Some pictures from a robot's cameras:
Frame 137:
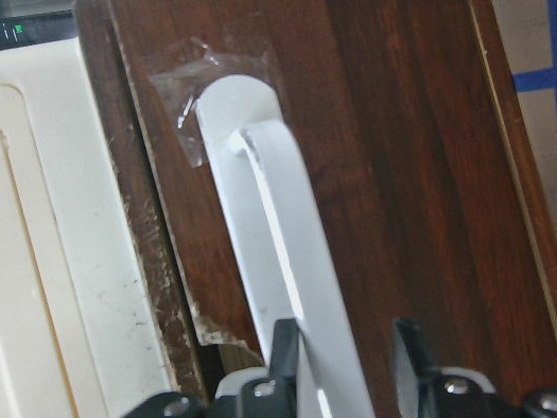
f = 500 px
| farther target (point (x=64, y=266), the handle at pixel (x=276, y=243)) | point (x=64, y=266) |
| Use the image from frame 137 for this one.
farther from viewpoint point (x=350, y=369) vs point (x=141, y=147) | point (x=141, y=147) |
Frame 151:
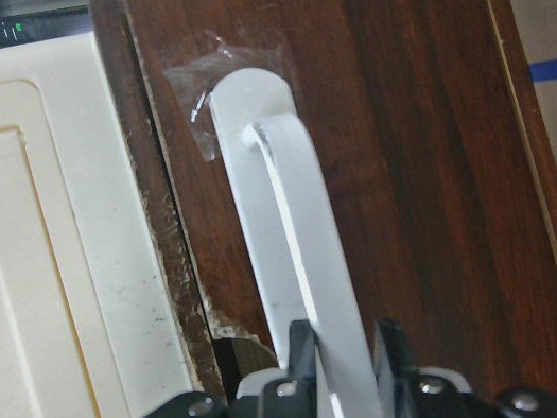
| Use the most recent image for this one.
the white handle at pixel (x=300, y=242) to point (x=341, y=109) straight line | 106 mm |
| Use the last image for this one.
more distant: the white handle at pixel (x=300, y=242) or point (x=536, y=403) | the white handle at pixel (x=300, y=242) |
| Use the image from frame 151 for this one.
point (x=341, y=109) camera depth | 234 mm |
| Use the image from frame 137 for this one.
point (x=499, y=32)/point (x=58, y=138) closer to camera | point (x=58, y=138) |
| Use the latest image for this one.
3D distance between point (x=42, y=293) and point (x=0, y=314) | 18 mm |
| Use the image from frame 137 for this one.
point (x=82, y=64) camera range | 223 mm |
